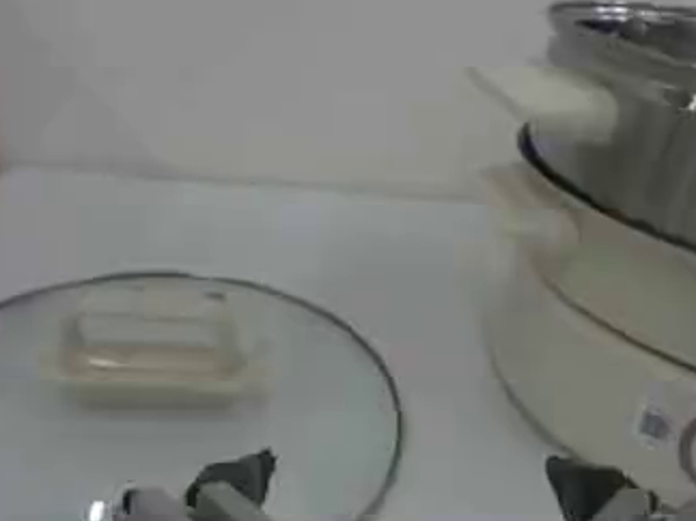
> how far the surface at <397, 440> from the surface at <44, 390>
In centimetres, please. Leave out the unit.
20.3
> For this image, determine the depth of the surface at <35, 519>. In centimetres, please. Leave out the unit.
33.1
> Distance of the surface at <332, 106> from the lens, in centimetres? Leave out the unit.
66.6
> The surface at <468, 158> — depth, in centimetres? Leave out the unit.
69.0
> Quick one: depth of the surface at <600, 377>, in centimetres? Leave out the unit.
36.4
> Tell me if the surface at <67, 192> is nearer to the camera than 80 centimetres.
Yes
